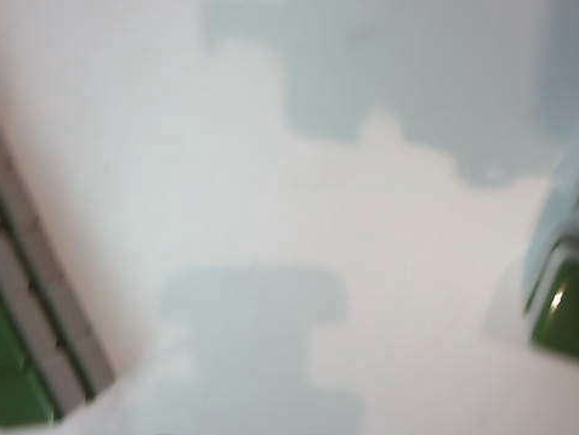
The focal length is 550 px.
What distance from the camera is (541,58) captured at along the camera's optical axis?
0.634 ft

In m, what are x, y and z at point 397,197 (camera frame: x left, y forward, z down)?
(-0.044, 0.223, -0.008)

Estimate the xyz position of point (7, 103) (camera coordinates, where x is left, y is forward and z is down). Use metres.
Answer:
(0.139, 0.277, -0.056)

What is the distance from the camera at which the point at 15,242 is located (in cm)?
27.5

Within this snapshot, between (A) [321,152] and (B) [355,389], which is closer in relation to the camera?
(A) [321,152]

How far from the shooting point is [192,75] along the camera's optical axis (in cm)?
23.9

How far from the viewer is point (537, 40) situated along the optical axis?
0.192 meters

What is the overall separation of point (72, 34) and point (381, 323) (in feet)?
0.622

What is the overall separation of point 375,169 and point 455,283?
0.057 metres

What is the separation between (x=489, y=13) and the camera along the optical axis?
195 mm

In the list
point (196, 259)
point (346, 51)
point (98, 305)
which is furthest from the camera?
point (98, 305)

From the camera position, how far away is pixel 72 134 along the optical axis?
10.56 inches

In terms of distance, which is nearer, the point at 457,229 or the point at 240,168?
the point at 457,229

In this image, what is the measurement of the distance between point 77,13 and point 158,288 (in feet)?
0.432

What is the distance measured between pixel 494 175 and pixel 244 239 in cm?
11.0

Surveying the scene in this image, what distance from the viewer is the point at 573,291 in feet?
0.551

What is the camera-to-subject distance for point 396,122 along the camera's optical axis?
0.705 ft

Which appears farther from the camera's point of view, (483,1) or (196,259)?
(196,259)

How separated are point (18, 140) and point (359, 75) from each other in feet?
0.579

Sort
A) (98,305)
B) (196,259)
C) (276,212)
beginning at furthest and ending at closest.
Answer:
1. (98,305)
2. (196,259)
3. (276,212)

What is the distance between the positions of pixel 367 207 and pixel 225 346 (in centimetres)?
10.4

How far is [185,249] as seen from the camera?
264 millimetres

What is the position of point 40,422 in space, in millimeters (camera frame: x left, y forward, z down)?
(121, 264, 99)
